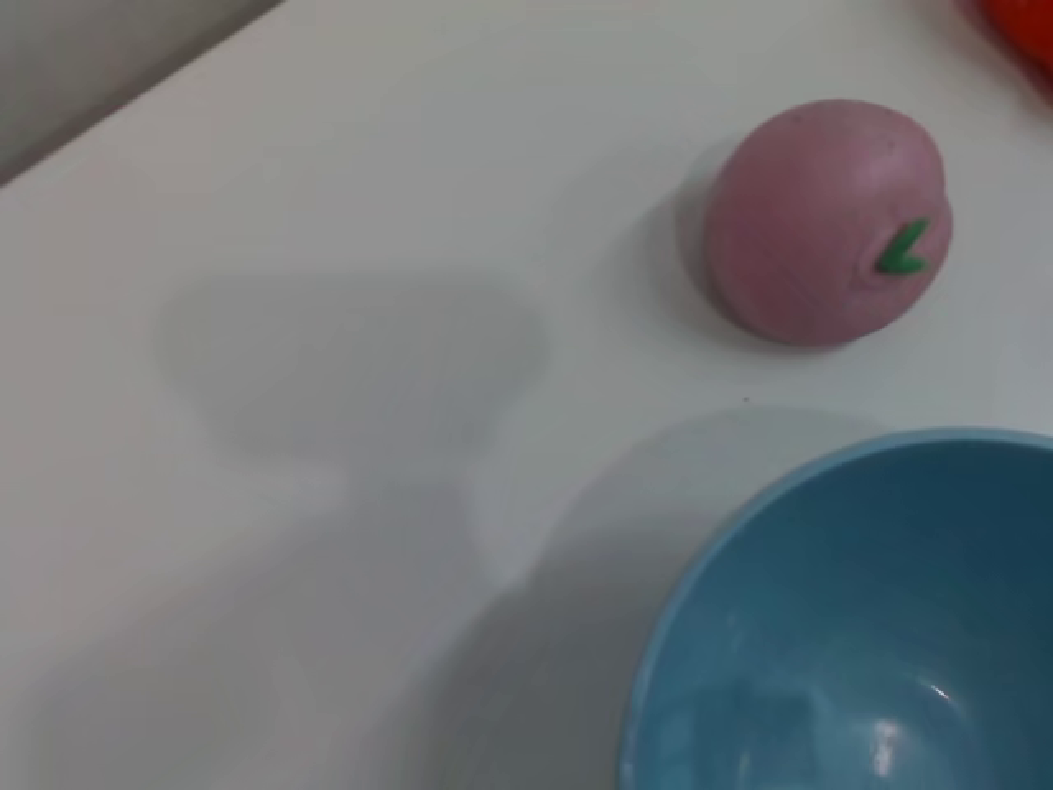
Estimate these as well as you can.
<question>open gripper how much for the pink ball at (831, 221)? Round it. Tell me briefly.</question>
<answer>roughly 0.06 meters</answer>
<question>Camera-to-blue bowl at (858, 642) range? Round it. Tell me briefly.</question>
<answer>Approximately 0.26 meters.</answer>
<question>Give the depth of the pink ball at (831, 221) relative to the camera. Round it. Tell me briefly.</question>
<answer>Somewhere near 0.25 meters.</answer>
